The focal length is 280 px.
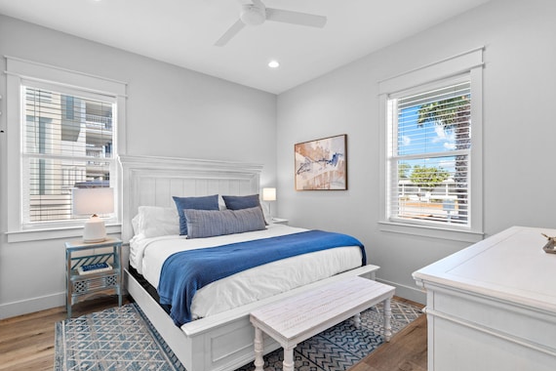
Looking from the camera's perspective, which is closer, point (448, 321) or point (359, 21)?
point (448, 321)

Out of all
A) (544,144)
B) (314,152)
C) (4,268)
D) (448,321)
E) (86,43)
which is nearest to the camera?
(448,321)

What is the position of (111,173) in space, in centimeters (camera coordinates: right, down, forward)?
(-199, -14, 341)

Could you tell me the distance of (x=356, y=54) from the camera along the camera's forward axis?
138 inches

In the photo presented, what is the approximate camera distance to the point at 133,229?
11.0 ft

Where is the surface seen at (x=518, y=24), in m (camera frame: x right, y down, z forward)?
(2.01, -1.34, 2.38)

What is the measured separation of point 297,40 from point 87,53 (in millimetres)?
2350

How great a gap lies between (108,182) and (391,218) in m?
3.39

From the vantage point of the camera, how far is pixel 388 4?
2575 mm

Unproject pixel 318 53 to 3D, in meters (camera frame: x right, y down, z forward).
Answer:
(0.49, -1.61, 3.49)

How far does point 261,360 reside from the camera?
1.81m

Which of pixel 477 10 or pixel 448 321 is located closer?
pixel 448 321

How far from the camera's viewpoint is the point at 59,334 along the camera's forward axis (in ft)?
7.87

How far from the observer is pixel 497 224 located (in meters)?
2.48

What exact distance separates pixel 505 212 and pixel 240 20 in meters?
2.76

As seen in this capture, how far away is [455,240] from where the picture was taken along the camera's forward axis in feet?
8.95

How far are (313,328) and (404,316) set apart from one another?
1.47 metres

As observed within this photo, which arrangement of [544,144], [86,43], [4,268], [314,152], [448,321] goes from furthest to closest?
[314,152], [86,43], [4,268], [544,144], [448,321]

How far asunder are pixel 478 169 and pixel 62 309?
4312mm

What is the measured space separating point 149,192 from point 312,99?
264 cm

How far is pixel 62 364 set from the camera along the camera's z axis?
1.98 meters

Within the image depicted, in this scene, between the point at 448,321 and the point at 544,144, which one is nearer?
the point at 448,321

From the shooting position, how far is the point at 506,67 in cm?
245
